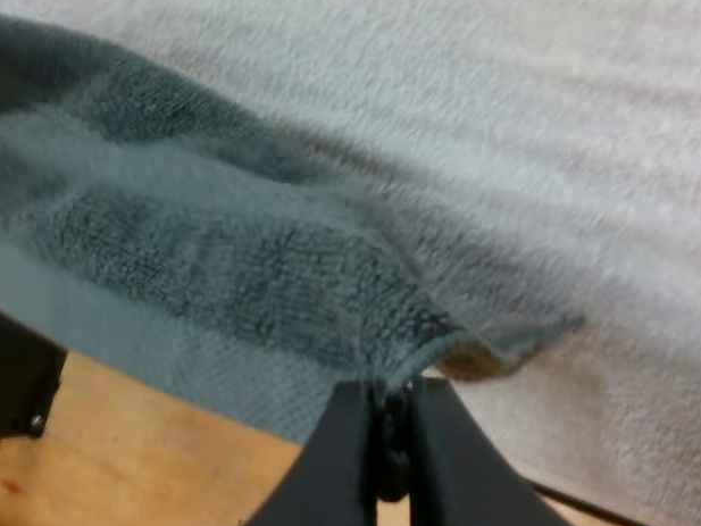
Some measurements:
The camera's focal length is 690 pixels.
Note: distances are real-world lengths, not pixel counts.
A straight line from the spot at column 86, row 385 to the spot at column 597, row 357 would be 33.5cm long.
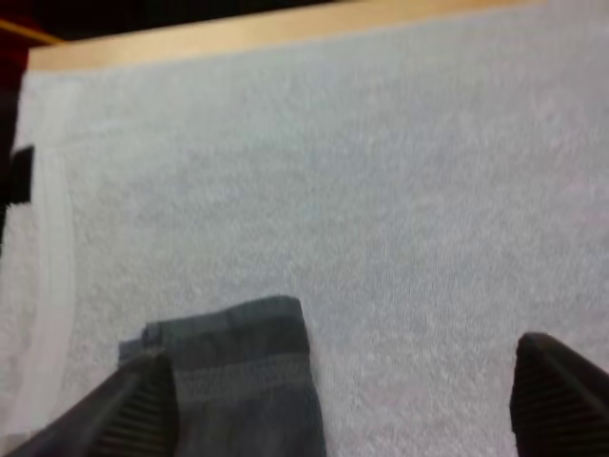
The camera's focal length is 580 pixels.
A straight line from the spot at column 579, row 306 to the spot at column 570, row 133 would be 18.5cm long.
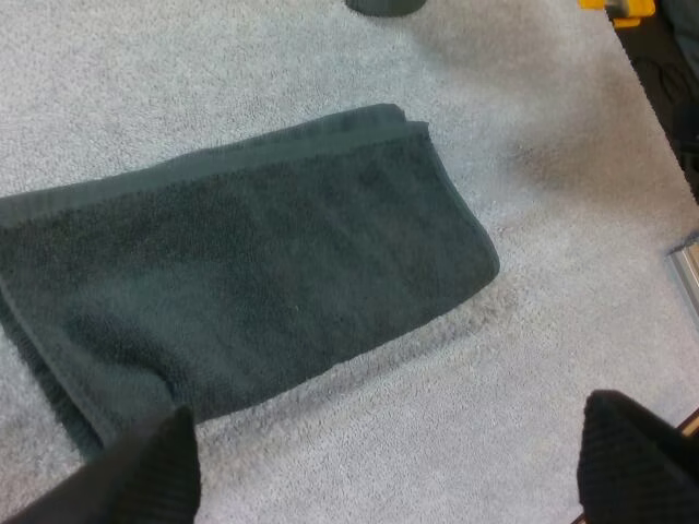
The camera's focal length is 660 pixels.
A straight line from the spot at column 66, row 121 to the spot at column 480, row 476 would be 31.4cm long.
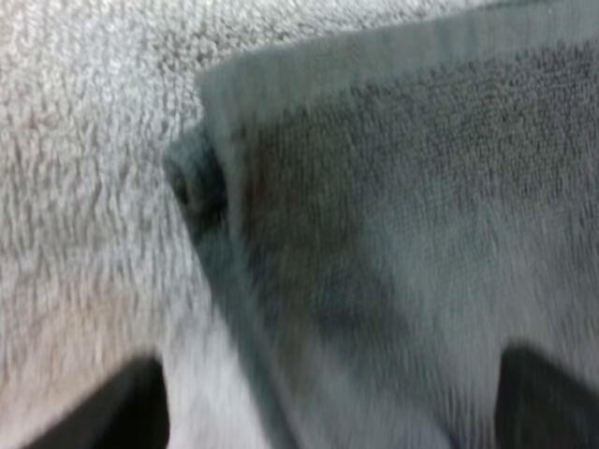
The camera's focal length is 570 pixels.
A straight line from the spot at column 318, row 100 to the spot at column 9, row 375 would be 9.4cm long.
